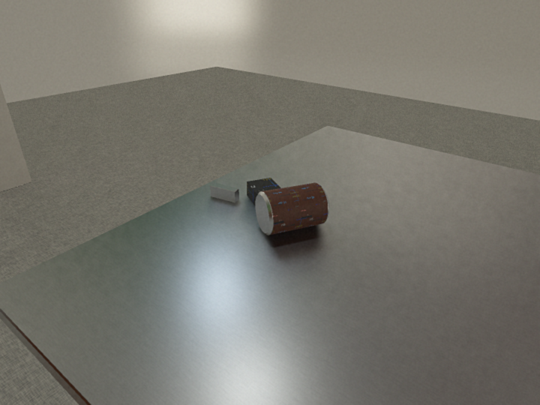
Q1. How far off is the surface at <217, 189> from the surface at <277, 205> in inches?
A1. 7.2

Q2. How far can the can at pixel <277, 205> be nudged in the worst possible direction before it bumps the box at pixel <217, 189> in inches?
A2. 3.1

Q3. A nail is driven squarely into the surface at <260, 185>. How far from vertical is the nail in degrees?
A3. 0

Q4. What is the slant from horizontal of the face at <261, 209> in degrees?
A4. 90

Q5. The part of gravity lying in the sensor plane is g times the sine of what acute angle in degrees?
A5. 61

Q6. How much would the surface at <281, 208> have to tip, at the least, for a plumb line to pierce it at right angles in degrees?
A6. 52

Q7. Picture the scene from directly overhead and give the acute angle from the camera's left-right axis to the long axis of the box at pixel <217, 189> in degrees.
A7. 25

